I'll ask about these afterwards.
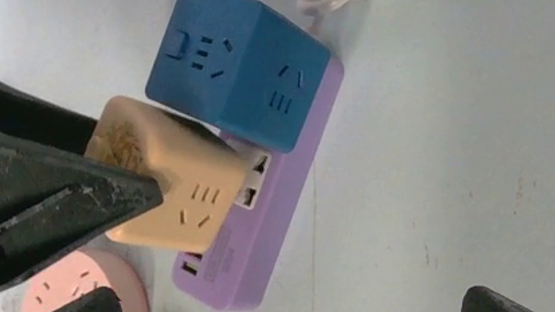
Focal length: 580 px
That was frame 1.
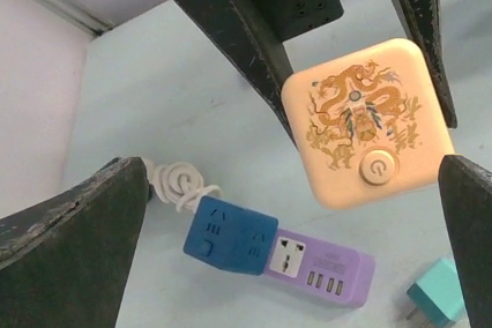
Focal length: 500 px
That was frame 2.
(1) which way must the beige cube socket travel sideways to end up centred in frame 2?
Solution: Left
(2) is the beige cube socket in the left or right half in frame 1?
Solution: Left
